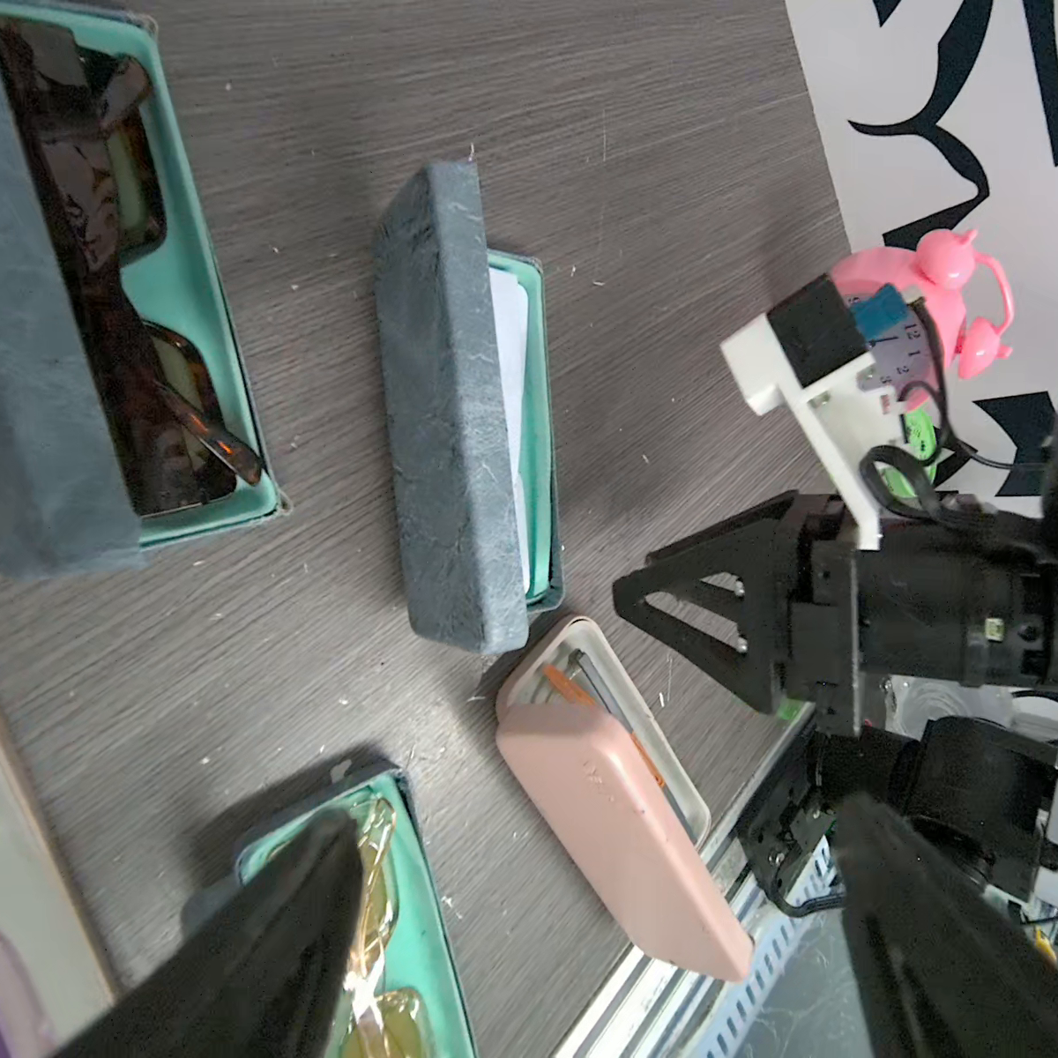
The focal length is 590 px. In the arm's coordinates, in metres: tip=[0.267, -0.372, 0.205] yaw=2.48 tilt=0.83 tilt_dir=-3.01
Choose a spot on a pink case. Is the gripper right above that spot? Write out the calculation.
Pink case: at (609, 816)
Going straight down, the gripper lands at: (310, 673)
Offset right in the picture ≈ 0.109 m
Offset up in the picture ≈ -0.061 m
Picture right, in the arm's axes = (cos(yaw), sin(yaw)) = (cos(2.48), sin(2.48)) = (-0.789, 0.614)
Picture up, in the arm's axes = (-sin(yaw), cos(yaw)) = (-0.614, -0.789)
Move = offset right * picture right + offset up * picture up = 0.109 * (-0.789, 0.614) + (-0.061) * (-0.614, -0.789) = (-0.049, 0.115) m
New position = tip + move = (0.267, -0.372) + (-0.049, 0.115) = (0.218, -0.257) m
Distance to move = sqrt((-0.049)^2 + 0.115^2) = 0.125 m
Lined up (within 0.02 m)? 0.125 >= 0.02, so no
